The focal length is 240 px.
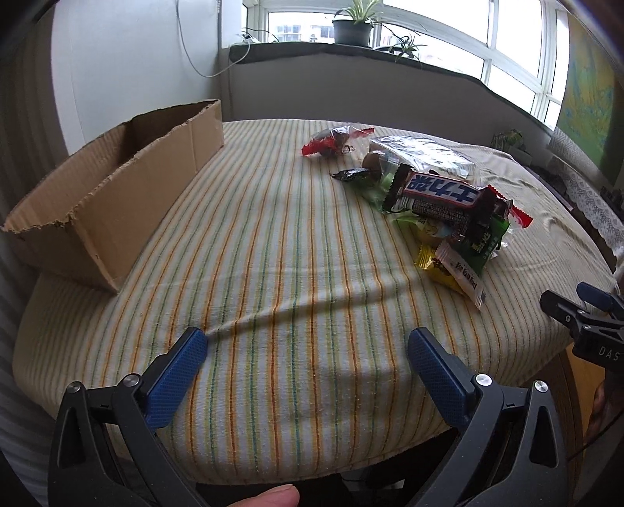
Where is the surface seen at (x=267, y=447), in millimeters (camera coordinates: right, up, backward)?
(-17, -78, -76)

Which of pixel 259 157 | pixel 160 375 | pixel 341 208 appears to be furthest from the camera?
pixel 259 157

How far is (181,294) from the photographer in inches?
4.69

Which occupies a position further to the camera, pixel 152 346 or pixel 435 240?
pixel 435 240

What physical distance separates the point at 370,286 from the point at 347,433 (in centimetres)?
7.6

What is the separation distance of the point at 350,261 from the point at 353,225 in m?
0.036

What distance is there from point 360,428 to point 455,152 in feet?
0.854

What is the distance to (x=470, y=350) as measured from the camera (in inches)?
4.02

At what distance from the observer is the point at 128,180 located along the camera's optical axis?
0.344ft

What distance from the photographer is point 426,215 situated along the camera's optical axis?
0.484 ft

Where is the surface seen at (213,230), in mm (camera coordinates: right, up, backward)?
(-65, 20, -158)

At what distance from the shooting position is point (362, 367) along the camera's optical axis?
0.323 feet

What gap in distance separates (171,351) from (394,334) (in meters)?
0.103

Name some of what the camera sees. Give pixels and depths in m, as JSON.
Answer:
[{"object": "cardboard box", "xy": [117, 183], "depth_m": 0.096}]

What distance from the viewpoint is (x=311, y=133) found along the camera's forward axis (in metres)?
0.311

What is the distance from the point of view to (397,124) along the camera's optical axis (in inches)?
28.05

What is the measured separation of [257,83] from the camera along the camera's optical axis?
615 millimetres

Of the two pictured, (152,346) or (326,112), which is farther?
(326,112)
